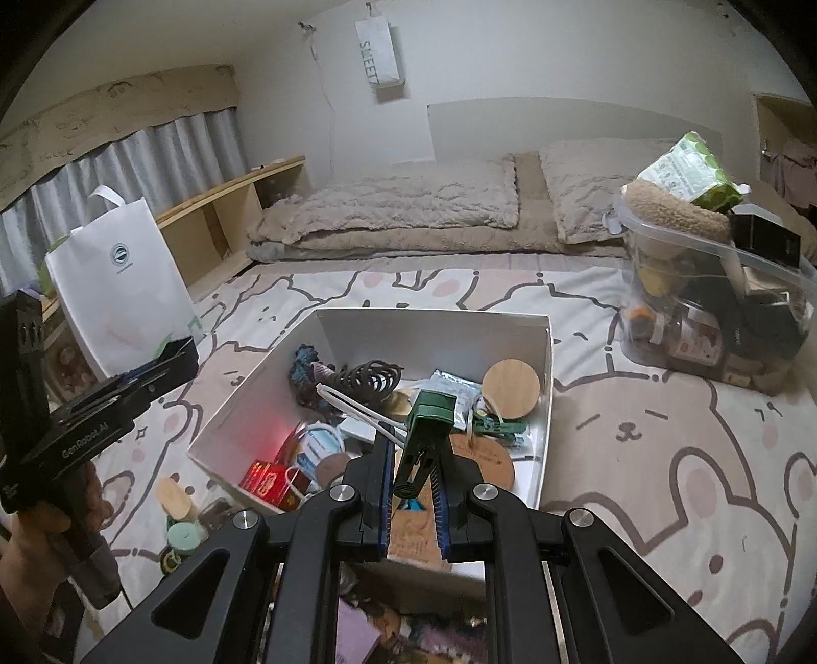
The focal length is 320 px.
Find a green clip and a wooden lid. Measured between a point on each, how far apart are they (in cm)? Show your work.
Green clip: pixel (425, 433), depth: about 8.5 cm
Wooden lid: pixel (176, 496), depth: about 29.9 cm
Offset in the image plane: about 35.9 cm
Depth offset = 29.9 - 8.5 = 21.4 cm
Total distance = sqrt(offset in the image plane^2 + depth offset^2) = sqrt(35.9^2 + 21.4^2) = 41.8 cm
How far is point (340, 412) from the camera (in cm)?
37.9
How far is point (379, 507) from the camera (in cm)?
7.2
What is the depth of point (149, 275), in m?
0.463
